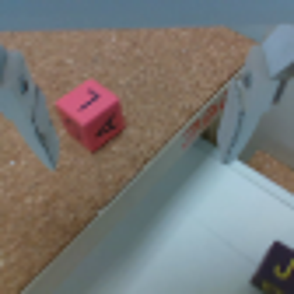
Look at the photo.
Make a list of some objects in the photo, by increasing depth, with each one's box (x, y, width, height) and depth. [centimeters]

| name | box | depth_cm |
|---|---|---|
| pink letter cube | [56, 80, 70, 70] | 26.6 |
| black letter cube | [252, 242, 42, 52] | 31.7 |

